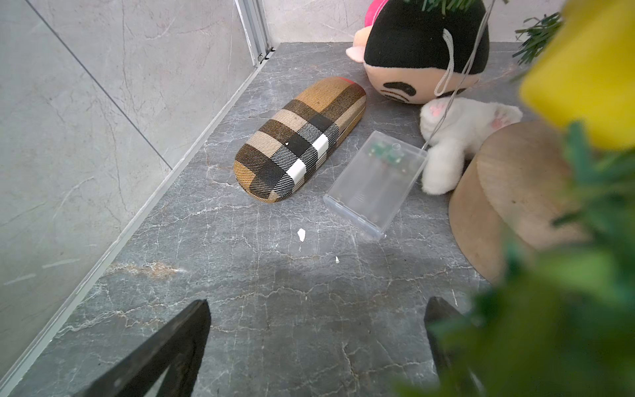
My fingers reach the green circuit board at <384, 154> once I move 64 millimetres to the right, 21 millimetres up and 138 millimetres forward.
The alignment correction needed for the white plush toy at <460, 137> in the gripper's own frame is 115 millimetres to the right and 43 millimetres up.
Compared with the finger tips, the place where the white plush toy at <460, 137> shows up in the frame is higher.
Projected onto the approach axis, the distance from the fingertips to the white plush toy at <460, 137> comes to 113 millimetres.
